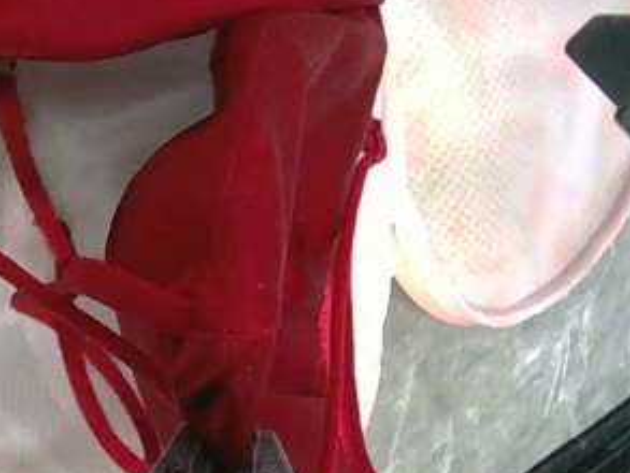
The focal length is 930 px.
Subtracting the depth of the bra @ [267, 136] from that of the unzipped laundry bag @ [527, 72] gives 18 centimetres.
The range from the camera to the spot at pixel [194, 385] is 14 centimetres.
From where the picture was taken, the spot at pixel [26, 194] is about 21 centimetres away.
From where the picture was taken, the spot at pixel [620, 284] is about 43 centimetres away.
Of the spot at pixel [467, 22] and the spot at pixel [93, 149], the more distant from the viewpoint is the spot at pixel [467, 22].
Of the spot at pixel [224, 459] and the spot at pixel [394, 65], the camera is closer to the spot at pixel [224, 459].
